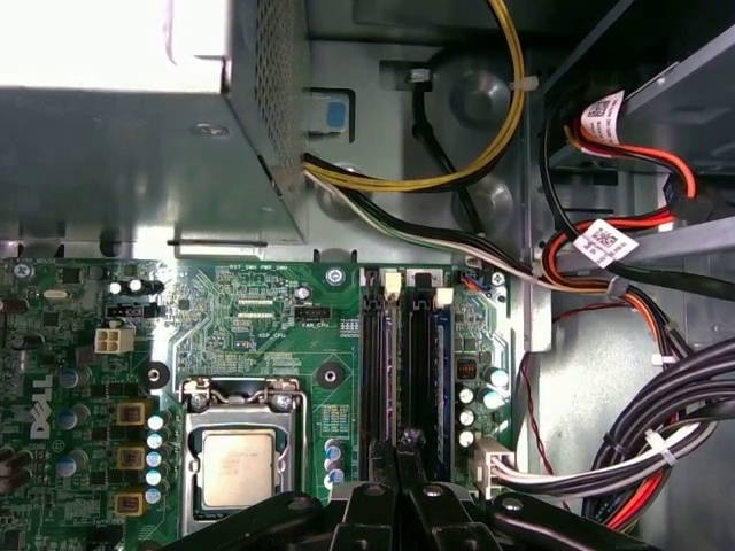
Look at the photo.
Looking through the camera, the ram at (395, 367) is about 7.6 in away.
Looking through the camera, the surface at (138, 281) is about 7.5 in away.
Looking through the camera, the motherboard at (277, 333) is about 7.8 in away.
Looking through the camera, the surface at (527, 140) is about 8.6 in away.
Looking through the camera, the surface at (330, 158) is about 8.5 in away.
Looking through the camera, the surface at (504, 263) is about 7.8 in away.
